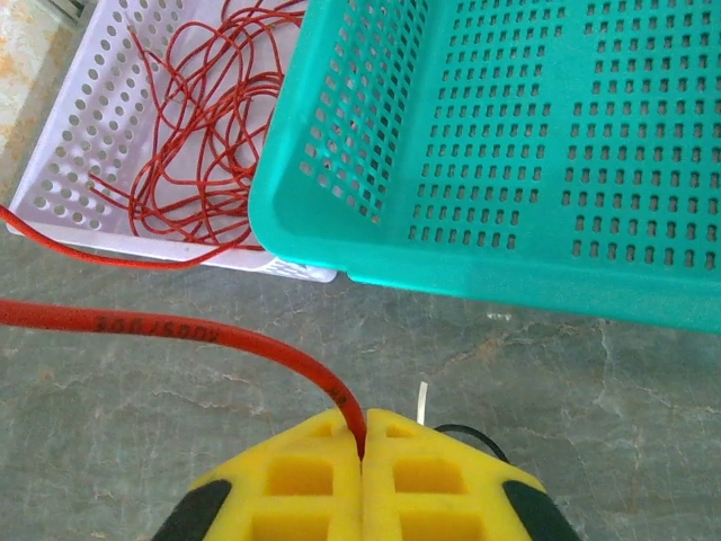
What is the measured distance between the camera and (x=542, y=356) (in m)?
0.243

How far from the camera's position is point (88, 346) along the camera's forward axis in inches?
14.69

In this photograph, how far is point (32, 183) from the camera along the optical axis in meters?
0.335

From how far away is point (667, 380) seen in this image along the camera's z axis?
0.716 ft

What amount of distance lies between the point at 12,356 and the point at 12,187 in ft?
0.667

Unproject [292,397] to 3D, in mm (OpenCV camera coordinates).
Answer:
(-48, 86, 291)

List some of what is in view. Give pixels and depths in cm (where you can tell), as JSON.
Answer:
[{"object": "lilac basket", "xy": [85, 135], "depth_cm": 36.4}, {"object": "teal basket", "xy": [541, 148], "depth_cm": 27.7}, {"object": "red cable", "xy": [170, 329]}]

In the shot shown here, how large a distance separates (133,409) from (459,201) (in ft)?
0.944

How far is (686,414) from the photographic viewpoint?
21.2 centimetres

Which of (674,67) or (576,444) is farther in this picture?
(674,67)

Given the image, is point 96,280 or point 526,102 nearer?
point 526,102

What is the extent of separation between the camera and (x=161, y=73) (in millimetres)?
417

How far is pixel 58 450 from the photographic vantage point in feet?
1.156

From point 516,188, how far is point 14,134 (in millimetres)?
628

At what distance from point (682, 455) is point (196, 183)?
0.362m

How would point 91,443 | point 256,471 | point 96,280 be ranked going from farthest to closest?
1. point 96,280
2. point 91,443
3. point 256,471

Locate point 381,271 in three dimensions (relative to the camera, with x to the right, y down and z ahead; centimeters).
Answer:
(0.7, 0.2, 17.7)

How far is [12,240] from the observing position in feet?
1.506
